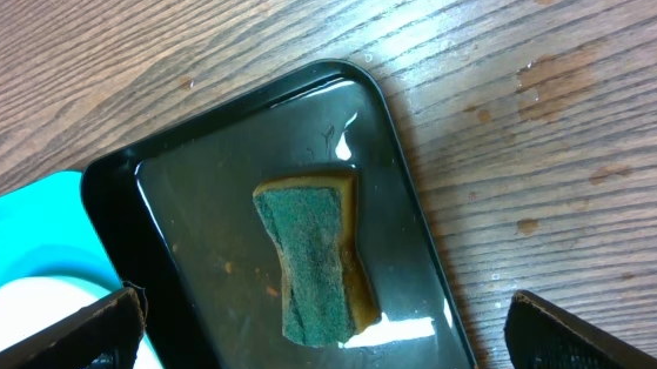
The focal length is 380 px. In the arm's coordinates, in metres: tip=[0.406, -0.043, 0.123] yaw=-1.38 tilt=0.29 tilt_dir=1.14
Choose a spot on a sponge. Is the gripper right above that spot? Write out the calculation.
Sponge: at (306, 205)
Going straight down, the gripper lands at: (377, 176)
Gap right in the picture ≈ -0.034 m
Gap up in the picture ≈ -0.011 m
Picture right, in the arm's axes = (cos(yaw), sin(yaw)) = (cos(-1.38), sin(-1.38)) = (0.190, -0.982)
Picture up, in the arm's axes = (-sin(yaw), cos(yaw)) = (0.982, 0.190)
Move = gap right · picture right + gap up · picture up = -0.034 · (0.190, -0.982) + (-0.011) · (0.982, 0.190) = (-0.017, 0.031) m
Goal = tip + move = (0.406, -0.043) + (-0.017, 0.031) = (0.389, -0.012) m
Length of the move = √((-0.017)² + 0.031²) = 0.035 m
Lined up (within 0.02 m)? 0.035 ≥ 0.02, so no
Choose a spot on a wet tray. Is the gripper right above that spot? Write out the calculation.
Wet tray: at (167, 189)
Going straight down, the gripper lands at: (377, 176)
Gap right in the picture ≈ -0.137 m
Gap up in the picture ≈ -0.019 m
Picture right, in the arm's axes = (cos(yaw), sin(yaw)) = (cos(-1.38), sin(-1.38)) = (0.190, -0.982)
Picture up, in the arm's axes = (-sin(yaw), cos(yaw)) = (0.982, 0.190)
Move = gap right · picture right + gap up · picture up = -0.137 · (0.190, -0.982) + (-0.019) · (0.982, 0.190) = (-0.045, 0.131) m
Goal = tip + move = (0.406, -0.043) + (-0.045, 0.131) = (0.361, 0.088) m
Length of the move = √((-0.045)² + 0.131²) = 0.139 m
Lined up (within 0.02 m)? 0.139 ≥ 0.02, so no
